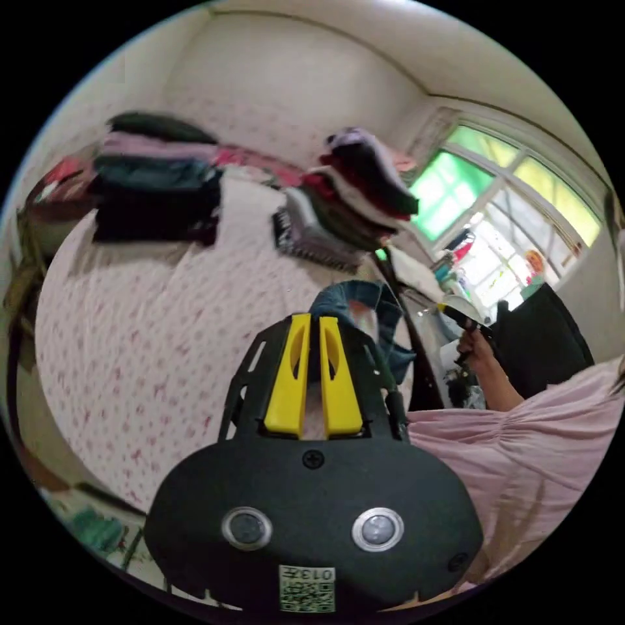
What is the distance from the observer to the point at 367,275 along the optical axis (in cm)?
46.1
